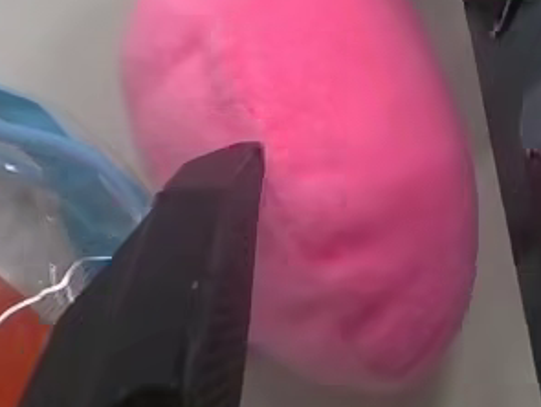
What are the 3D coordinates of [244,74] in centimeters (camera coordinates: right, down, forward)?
(-0.4, -1.9, 10.8)

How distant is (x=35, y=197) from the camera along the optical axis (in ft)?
0.566

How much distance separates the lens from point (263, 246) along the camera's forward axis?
108mm

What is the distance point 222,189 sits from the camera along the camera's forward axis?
0.260 feet

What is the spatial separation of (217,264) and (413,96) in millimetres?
54

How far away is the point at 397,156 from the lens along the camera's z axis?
0.107 m

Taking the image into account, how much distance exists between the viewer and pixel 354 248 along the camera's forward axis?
10.7cm

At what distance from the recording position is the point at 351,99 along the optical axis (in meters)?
0.106

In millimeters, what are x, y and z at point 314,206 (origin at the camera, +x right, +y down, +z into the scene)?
(6, 0, 104)

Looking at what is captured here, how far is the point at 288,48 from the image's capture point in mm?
108

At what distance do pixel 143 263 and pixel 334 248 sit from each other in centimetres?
4.2

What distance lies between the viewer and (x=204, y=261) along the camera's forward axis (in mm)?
70

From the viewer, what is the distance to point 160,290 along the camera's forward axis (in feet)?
0.222

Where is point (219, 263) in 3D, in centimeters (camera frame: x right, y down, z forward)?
(-0.5, 0.6, 7.1)
